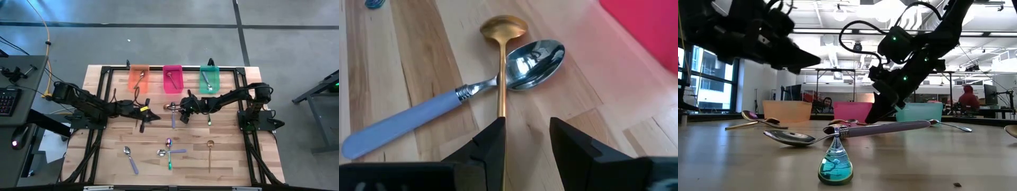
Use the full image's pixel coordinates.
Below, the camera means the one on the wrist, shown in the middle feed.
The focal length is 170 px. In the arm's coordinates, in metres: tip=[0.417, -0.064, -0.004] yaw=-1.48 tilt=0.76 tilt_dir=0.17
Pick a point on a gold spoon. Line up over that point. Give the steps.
Gold spoon: pixel (502, 64)
Going straight down, the gripper lands at: (527, 129)
Error right in the picture ≈ -0.018 m
Error up in the picture ≈ 0.047 m
Picture right, in the arm's axes = (cos(yaw), sin(yaw)) = (cos(-1.48), sin(-1.48)) = (0.091, -0.996)
Picture up, in the arm's axes = (-sin(yaw), cos(yaw)) = (0.996, 0.091)
Move = error right × picture right + error up × picture up = -0.018 × (0.091, -0.996) + 0.047 × (0.996, 0.091) = (0.045, 0.022) m
Goal = tip + move = (0.417, -0.064) + (0.045, 0.022) = (0.462, -0.042) m
Length of the move = √(0.045² + 0.022²) = 0.050 m
Lined up already (within 0.02 m)? 0.050 ≥ 0.02, so no
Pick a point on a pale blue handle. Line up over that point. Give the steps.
Pale blue handle: pixel (407, 122)
Going straight down, the gripper lands at: (527, 129)
Error right in the picture ≈ -0.083 m
Error up in the picture ≈ 0.004 m
Picture right, in the arm's axes = (cos(yaw), sin(yaw)) = (cos(-1.48), sin(-1.48)) = (0.091, -0.996)
Picture up, in the arm's axes = (-sin(yaw), cos(yaw)) = (0.996, 0.091)
Move = error right × picture right + error up × picture up = -0.083 × (0.091, -0.996) + 0.004 × (0.996, 0.091) = (-0.004, 0.083) m
Goal = tip + move = (0.417, -0.064) + (-0.004, 0.083) = (0.413, 0.019) m
Length of the move = √((-0.004)² + 0.083²) = 0.083 m
Lined up already (within 0.02 m)? 0.083 ≥ 0.02, so no
